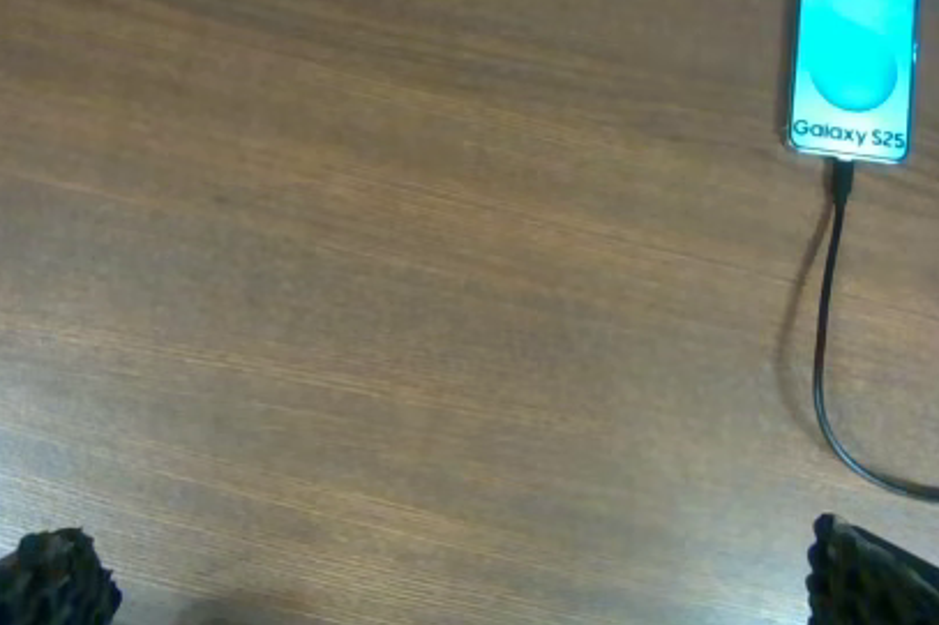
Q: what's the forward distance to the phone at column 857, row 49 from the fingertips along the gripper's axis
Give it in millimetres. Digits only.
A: 371
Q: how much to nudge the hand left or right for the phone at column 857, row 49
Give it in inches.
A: right: 8.7
